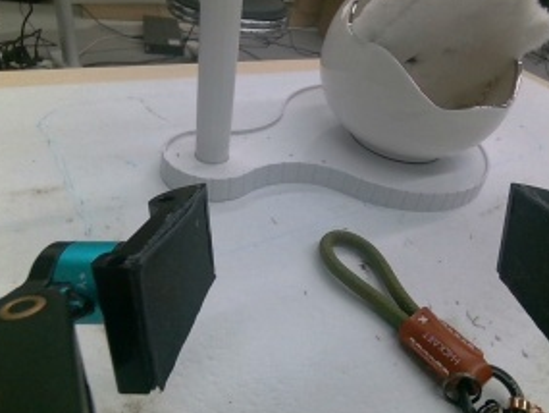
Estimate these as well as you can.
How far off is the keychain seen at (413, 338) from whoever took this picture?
17.8 centimetres.
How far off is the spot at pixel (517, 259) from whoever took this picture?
9.3 centimetres.
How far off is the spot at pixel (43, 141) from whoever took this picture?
26.8 centimetres.
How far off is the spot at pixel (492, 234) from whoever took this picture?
26.3 centimetres.
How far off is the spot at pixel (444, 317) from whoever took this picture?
20.0 centimetres.
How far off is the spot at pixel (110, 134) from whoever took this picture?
28.5 centimetres.
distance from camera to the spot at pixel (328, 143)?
29.3 centimetres.
